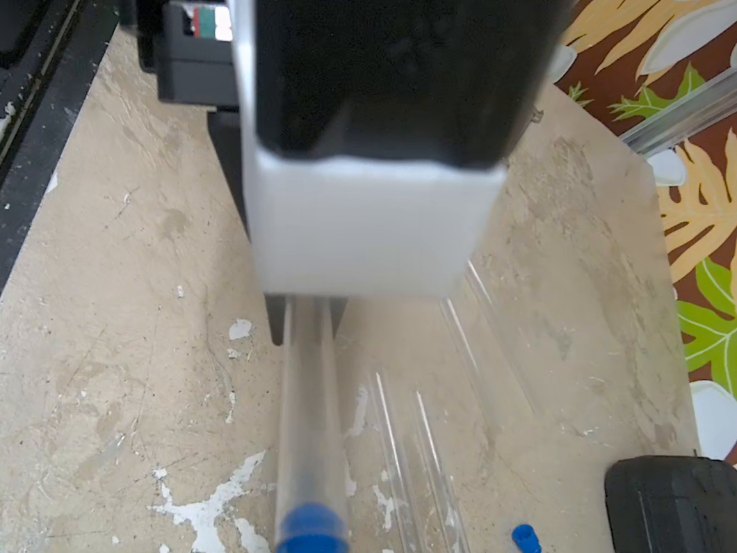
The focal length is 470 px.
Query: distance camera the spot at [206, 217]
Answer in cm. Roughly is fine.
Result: The camera is separated from the spot at [206, 217] by 30 centimetres.
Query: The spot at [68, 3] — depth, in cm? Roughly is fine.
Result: Along the camera's viewing axis, the spot at [68, 3] is 30 centimetres out.
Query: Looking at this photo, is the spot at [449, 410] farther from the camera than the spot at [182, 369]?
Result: yes
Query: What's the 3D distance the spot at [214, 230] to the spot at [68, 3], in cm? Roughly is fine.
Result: A straight line from the spot at [214, 230] to the spot at [68, 3] would be 16 centimetres long.
